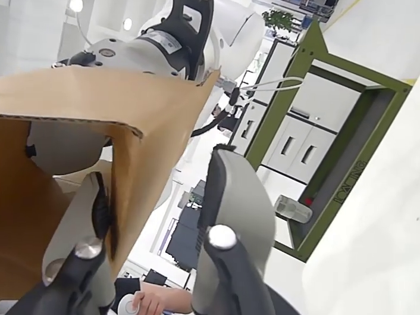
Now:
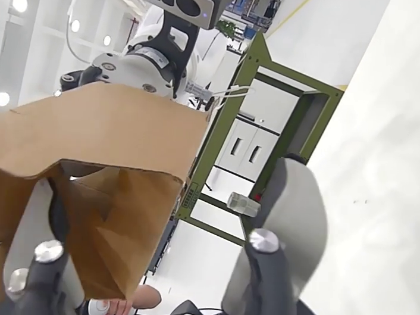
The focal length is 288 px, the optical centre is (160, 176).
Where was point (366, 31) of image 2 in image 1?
out of view
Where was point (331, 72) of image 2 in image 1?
[399, 66]
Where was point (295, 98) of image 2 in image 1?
[356, 94]
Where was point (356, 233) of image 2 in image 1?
out of view
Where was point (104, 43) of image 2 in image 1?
hidden
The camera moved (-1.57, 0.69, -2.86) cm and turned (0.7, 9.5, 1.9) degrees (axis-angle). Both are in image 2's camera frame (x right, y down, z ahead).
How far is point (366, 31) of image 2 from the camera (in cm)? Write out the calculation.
Match in image 1: out of view, so can't triangulate
Estimated depth ≈ 193.4 cm
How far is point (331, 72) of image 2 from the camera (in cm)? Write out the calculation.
Match in image 1: (399, 66)
Lens distortion: too large to triangulate
Estimated depth ≈ 230.1 cm
